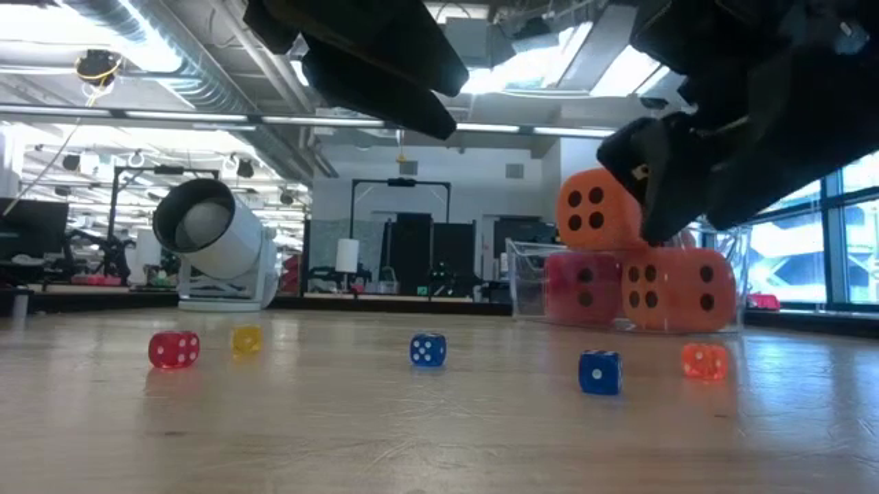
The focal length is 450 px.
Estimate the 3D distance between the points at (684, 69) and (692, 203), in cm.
7.8
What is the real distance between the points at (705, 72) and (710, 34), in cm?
3.2
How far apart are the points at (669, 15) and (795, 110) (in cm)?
7.6
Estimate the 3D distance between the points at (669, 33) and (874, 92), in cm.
9.2
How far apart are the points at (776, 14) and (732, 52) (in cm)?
2.3
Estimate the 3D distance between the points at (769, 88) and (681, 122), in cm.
6.6
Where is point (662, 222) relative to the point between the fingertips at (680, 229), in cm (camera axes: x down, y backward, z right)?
-0.4, -2.1, 0.2
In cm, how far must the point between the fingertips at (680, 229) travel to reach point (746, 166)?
3.7
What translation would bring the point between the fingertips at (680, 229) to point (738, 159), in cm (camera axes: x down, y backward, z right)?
-3.0, 1.5, 1.7
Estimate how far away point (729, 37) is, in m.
0.226
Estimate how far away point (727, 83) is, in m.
0.244
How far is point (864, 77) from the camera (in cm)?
18.3
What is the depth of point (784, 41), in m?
0.209
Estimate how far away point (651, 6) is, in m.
0.235
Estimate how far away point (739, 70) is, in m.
0.231
